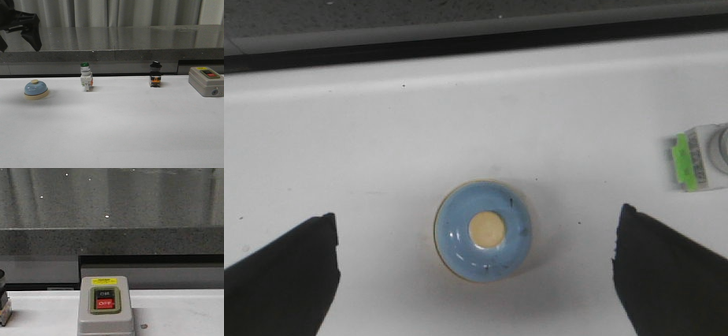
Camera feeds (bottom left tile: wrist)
Prompt: I'm trying to tell which is farther from the camera, the surface at (150, 235) or the red button at (105, 305).
A: the surface at (150, 235) B: the red button at (105, 305)
Response: A

Prompt: Find the distance between the surface at (178, 226) and the camera.
A: 24.5 centimeters B: 49.3 centimeters
Response: B

Prompt: Any idea how far the red button at (105, 305) is from the surface at (214, 224)?
A: 88.6 centimeters B: 188.7 centimeters C: 19.6 centimeters D: 41.6 centimeters
Response: C

Prompt: Checking: how far is the surface at (150, 235) from the surface at (138, 334)?
A: 25.7 centimeters B: 13.3 centimeters C: 49.5 centimeters
Response: B

Prompt: Checking: how far is the surface at (95, 217) from the surface at (141, 228)?
A: 5.6 centimeters B: 8.0 centimeters
Response: B

